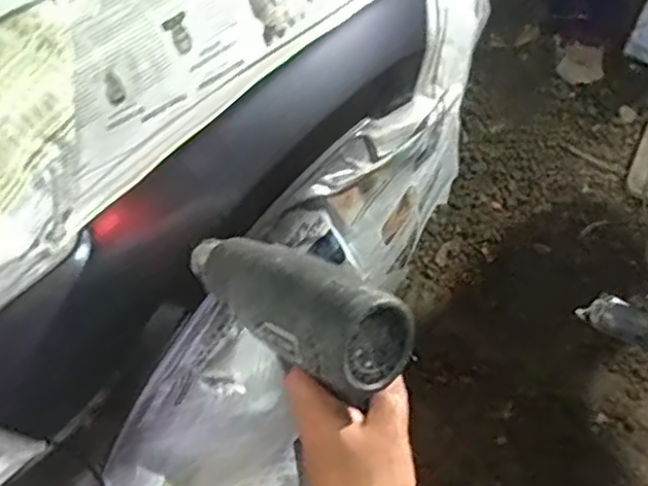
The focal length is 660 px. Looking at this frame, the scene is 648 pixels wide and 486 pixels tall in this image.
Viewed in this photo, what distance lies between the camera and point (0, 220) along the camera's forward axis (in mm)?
515

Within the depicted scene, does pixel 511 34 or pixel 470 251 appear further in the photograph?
pixel 511 34

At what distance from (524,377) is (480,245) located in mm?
337

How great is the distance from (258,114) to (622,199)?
3.771 feet

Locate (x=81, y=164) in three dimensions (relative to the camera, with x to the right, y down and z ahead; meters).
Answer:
(-0.209, -0.068, 0.571)

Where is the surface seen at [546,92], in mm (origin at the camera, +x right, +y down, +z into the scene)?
(600, -407, 1785)

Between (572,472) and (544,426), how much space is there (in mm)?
104

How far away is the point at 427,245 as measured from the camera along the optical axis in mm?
1612

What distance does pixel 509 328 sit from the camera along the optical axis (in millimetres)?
1535

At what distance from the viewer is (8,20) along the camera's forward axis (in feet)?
1.730

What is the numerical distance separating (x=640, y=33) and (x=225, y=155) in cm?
140.6

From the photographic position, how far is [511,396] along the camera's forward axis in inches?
57.36

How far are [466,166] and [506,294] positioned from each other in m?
0.356

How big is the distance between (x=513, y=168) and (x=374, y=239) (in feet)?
2.712

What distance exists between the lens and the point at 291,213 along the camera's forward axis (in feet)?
2.567

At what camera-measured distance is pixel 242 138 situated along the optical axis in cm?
88.9

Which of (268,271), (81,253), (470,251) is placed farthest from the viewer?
(470,251)

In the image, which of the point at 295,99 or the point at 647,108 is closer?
the point at 295,99

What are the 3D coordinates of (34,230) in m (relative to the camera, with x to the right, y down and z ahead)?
(-0.241, -0.011, 0.552)

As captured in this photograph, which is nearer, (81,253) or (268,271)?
(268,271)

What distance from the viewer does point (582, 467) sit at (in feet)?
4.605

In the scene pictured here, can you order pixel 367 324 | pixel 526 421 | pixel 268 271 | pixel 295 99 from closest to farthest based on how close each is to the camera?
pixel 367 324 < pixel 268 271 < pixel 295 99 < pixel 526 421

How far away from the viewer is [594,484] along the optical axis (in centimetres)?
138.9
